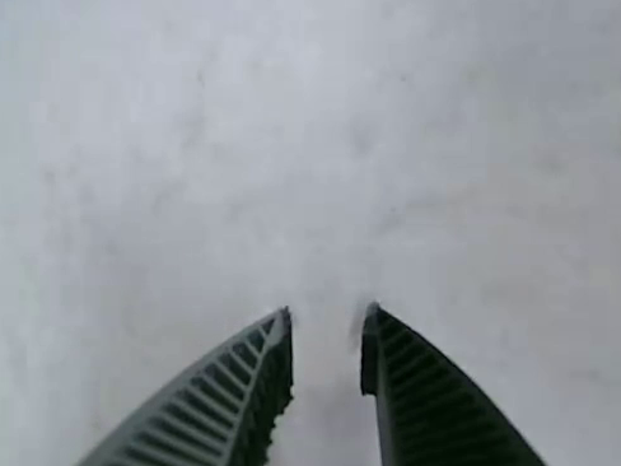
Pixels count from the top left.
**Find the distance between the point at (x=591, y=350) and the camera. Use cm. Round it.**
It's 13 centimeters away.

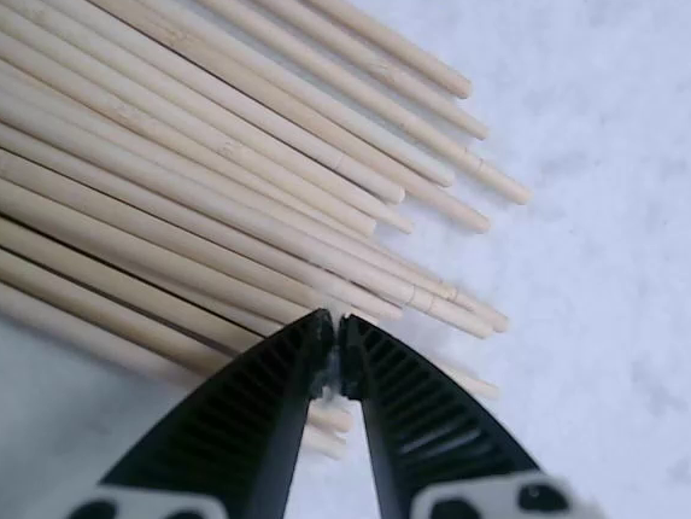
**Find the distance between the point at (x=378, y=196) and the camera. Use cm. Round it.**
It's 17 centimeters away.

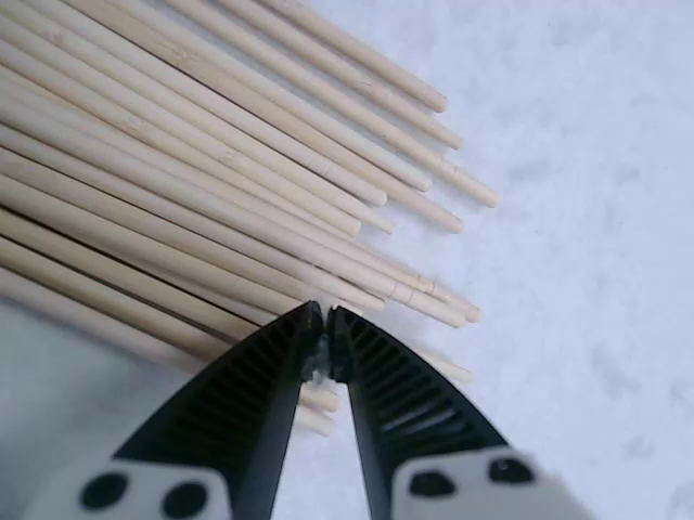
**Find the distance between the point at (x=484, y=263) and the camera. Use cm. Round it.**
It's 18 centimeters away.

